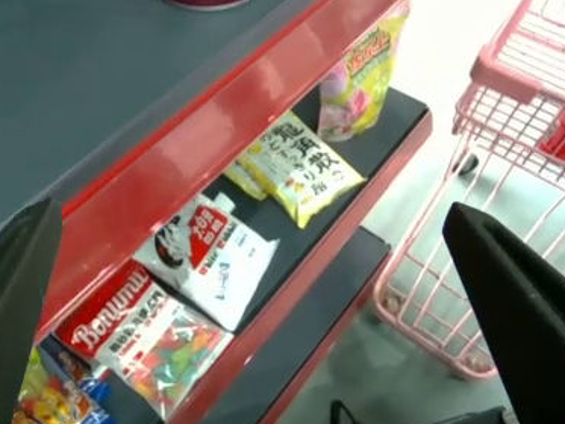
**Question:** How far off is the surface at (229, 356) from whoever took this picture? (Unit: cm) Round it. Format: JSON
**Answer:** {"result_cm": 59}

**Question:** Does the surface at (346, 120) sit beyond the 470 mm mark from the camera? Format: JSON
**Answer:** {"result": true}

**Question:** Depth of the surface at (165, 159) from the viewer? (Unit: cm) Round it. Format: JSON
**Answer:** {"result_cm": 23}

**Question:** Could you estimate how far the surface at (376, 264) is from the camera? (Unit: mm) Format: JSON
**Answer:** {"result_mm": 1126}

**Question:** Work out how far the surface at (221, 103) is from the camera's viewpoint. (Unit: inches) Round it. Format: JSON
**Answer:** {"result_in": 10}

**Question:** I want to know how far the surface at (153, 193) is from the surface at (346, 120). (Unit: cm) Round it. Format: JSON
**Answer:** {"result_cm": 57}

